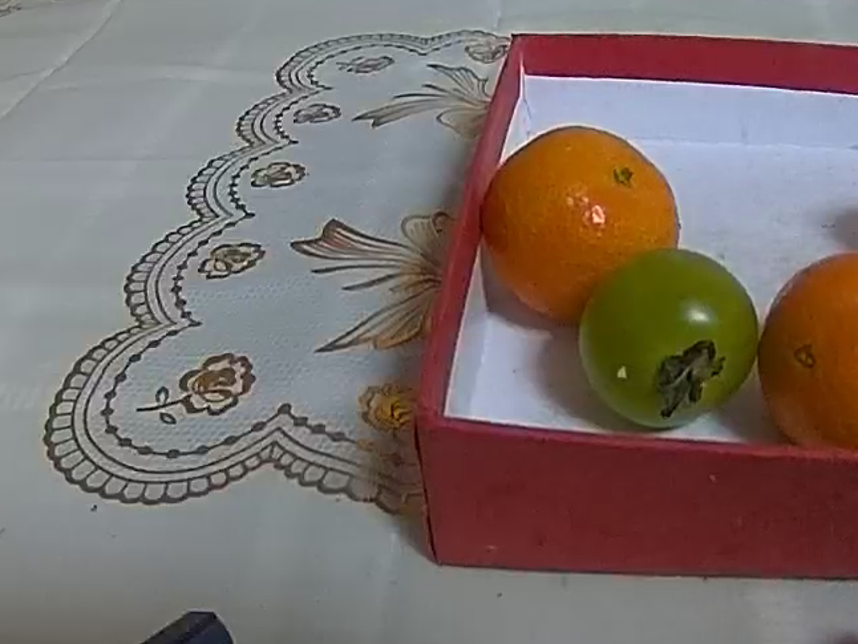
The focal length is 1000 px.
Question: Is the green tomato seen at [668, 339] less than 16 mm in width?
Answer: no

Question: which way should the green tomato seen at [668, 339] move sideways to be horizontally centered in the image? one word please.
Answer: left

